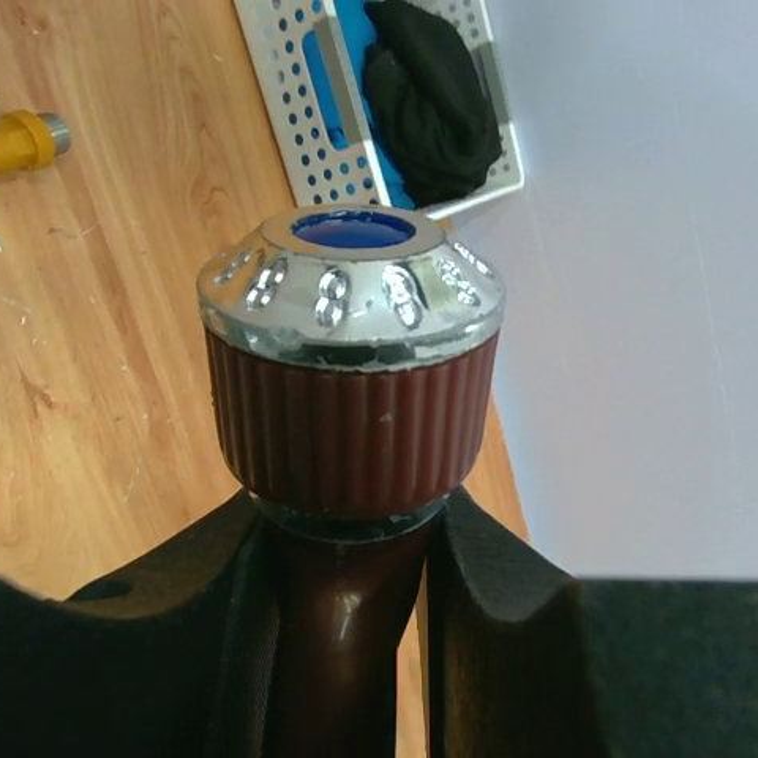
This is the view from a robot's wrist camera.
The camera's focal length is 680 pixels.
Check whether the width of the ribbed round knob near (351, 303) is under 14 millimeters.
[A] Yes
[B] No

B

Which of the basket and the ribbed round knob near (351, 303) is at the greater distance from the camera?
[A] the ribbed round knob
[B] the basket

B

